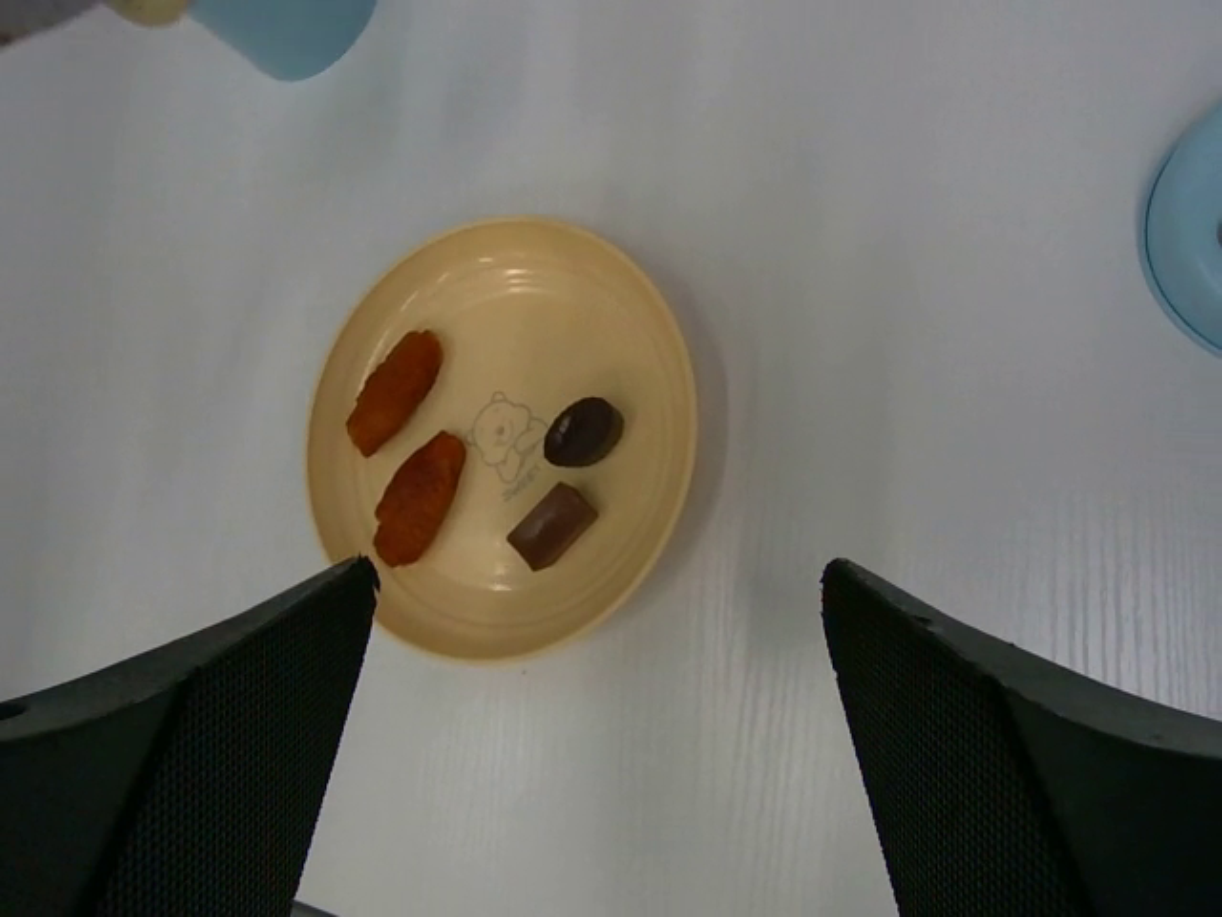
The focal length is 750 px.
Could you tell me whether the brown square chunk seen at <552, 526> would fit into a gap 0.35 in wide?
no
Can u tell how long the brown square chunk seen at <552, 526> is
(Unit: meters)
I make the brown square chunk seen at <552, 526> about 0.037 m.
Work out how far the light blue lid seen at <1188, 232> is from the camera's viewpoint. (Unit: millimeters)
245 mm, roughly.
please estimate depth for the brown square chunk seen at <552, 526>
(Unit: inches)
Somewhere near 12.4 in.
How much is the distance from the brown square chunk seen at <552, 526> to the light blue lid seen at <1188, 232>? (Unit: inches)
Roughly 9.8 in in a straight line.
